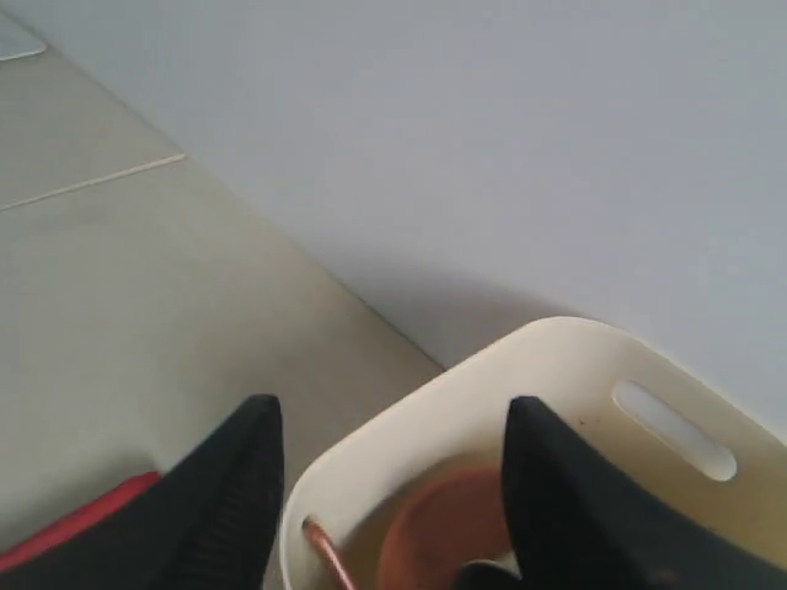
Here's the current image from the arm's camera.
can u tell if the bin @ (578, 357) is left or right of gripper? Easy: right.
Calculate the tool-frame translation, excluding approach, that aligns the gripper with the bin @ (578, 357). Move the gripper 4.7 inches to the right and 4.3 inches down.
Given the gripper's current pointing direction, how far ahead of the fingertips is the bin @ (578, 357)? About 9.2 inches, forward only.
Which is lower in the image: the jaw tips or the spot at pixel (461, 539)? The spot at pixel (461, 539) is lower in the image.
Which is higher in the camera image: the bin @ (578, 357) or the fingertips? In the camera image, the bin @ (578, 357) appears higher than the fingertips.
